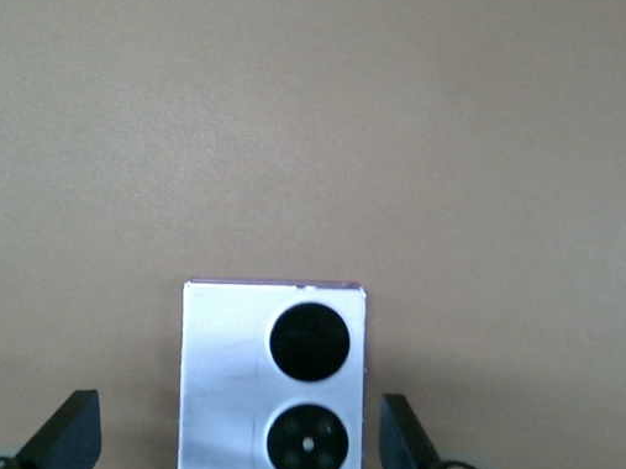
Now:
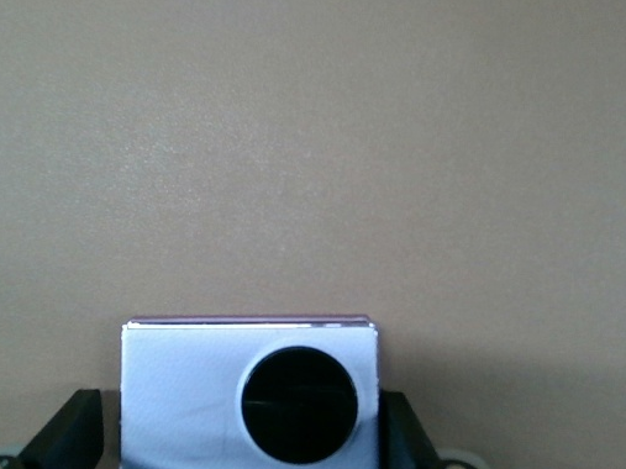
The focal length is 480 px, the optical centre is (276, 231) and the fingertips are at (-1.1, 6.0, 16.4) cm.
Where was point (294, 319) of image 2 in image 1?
[307, 283]
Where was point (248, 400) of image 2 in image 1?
[273, 339]
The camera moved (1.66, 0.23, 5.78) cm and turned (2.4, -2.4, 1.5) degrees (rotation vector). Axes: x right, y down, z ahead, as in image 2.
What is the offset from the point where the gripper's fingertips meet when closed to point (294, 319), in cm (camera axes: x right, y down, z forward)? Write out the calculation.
In image 1: (307, 283)
Lens distortion: small
Without the rotation = (307, 283) rotated by (-2.4, 2.4, -1.5) degrees = (329, 303)
Parallax in x = 329 − 294 = 35 px
Pixels from centre = 329 − 276 = 53 px
Depth = (focal length × move right − pixels from centre × move ahead) ÷ parallax = (480 × 1.66 − 53 × 5.78) ÷ 35 = (796.8 − 306.34) ÷ 35 = 490.46 ÷ 35 = 14.0 cm
Right of the camera = (x − centre x) × depth ÷ focal length = (294 − 276) × 14.0 ÷ 480 = 0.5 cm
Down from the camera = (y − centre y) × depth ÷ focal length = (319 − 231) × 14.0 ÷ 480 = 2.6 cm
Offset = (right, down, depth) − fingertips = (0.5, 2.6, 14.0) − (-1.1, 6.0, 16.4) = (1.6, -3.4, -2.4) cm
If I closed now, would that point be between the fingertips? no
